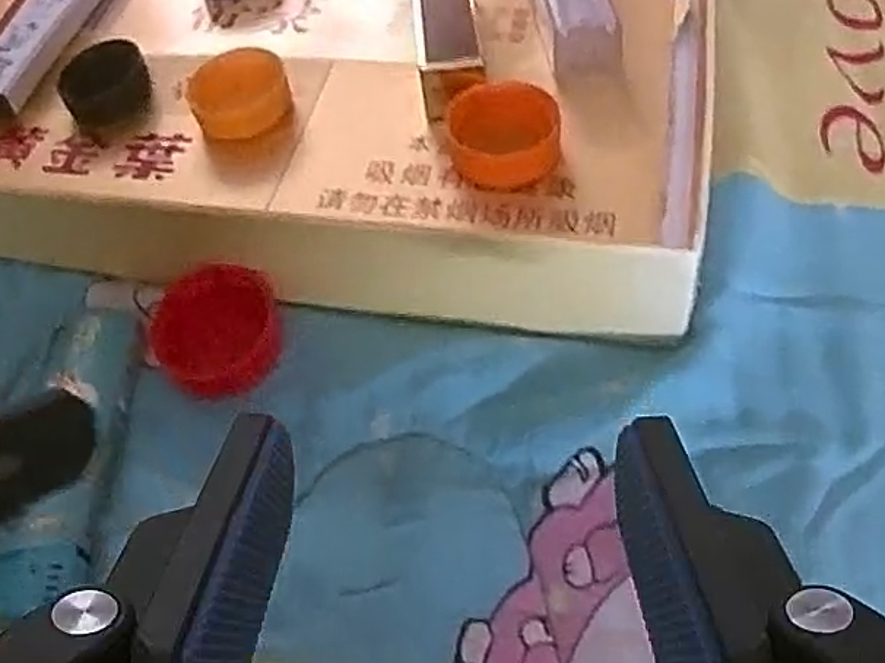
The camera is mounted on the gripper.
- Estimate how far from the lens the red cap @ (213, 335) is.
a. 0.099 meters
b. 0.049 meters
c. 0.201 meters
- c.
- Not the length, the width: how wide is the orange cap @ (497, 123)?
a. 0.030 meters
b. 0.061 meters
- a.
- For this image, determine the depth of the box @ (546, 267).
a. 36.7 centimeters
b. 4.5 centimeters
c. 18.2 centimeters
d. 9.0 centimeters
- c.
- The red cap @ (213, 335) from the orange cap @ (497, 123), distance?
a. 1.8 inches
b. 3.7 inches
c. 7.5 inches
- b.
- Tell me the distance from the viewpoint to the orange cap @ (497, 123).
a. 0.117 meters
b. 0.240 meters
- b.
